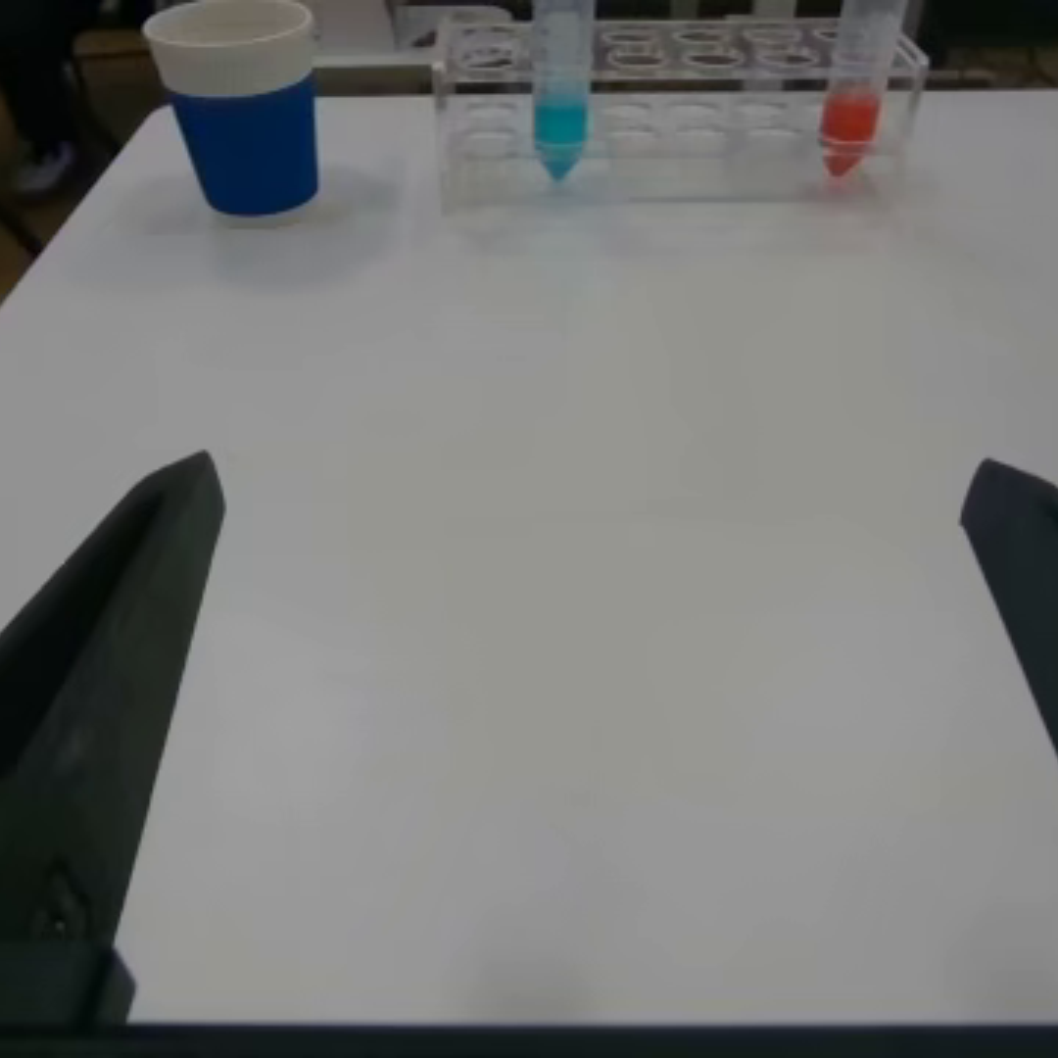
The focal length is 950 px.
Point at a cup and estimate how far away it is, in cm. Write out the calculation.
Position in the image: (251, 174)
Edges: (174, 111), (312, 106)
Size in the image = sqrt((312 - 174)**2 + (111 - 106)**2) = 138 px
Actual size ~ 6.4 cm
Depth = focal length * actual size / size in the image = 950 * 6.4 / 138 = 44.1 cm
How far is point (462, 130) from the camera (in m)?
0.503
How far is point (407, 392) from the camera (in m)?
0.375
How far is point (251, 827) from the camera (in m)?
0.240
